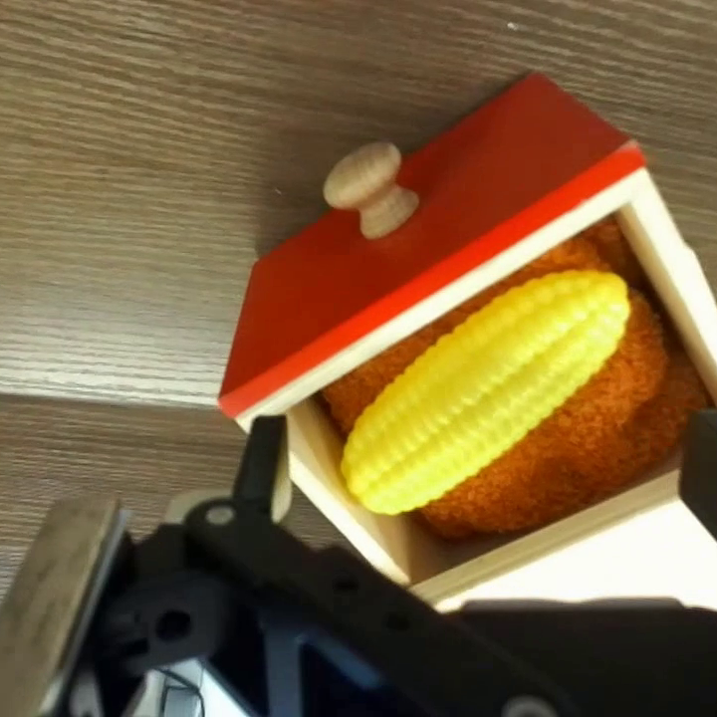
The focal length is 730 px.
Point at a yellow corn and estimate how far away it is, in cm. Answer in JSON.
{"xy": [518, 357], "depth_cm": 18.6}
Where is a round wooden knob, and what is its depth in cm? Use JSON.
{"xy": [362, 190], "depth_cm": 20.2}
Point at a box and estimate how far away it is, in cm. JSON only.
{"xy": [531, 170], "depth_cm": 17.6}
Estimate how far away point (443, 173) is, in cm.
21.1
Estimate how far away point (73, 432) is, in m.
0.307
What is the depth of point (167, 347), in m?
0.286
